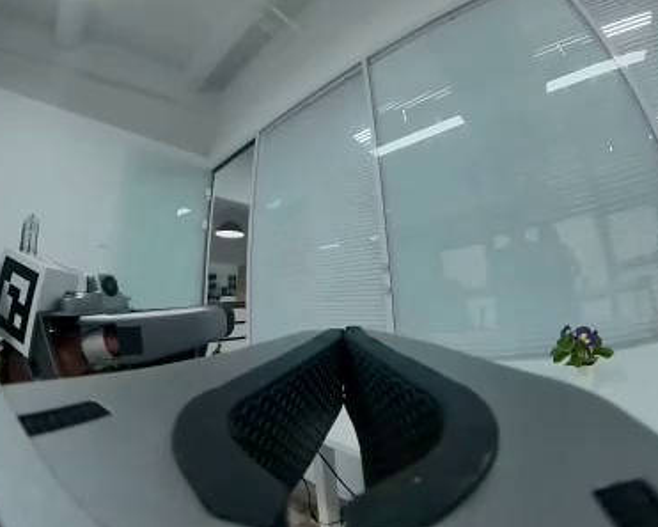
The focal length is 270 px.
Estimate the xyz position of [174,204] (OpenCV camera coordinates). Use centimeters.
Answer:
(-144.5, -48.7, 228.8)

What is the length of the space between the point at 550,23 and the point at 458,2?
0.490 metres

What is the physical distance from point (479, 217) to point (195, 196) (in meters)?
2.460

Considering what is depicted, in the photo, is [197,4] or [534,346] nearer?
[534,346]

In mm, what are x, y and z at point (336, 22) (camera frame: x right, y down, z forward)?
(26, -1682, 1401)

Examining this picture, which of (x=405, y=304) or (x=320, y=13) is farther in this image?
(x=320, y=13)

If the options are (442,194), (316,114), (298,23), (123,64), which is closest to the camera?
(442,194)

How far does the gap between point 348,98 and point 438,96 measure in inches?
22.63

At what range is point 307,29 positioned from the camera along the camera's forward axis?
162.3 cm

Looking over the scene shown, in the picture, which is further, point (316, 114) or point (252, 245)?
point (252, 245)

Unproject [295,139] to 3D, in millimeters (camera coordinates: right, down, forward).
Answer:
(-234, -808, 1630)

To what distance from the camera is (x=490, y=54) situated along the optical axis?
0.782 meters

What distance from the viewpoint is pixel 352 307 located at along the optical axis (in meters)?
1.260

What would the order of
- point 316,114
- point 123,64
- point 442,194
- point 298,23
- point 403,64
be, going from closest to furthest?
point 442,194 → point 403,64 → point 316,114 → point 298,23 → point 123,64

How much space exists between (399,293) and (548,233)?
23.82 inches

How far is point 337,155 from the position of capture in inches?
53.69

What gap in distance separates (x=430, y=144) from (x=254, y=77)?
2040 millimetres

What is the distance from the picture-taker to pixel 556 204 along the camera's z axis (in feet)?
2.291

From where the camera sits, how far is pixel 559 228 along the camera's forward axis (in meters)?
0.697

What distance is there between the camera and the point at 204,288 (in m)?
2.424

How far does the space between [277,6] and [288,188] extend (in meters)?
1.758

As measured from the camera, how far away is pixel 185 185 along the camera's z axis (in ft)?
7.736

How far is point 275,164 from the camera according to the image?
5.740 ft
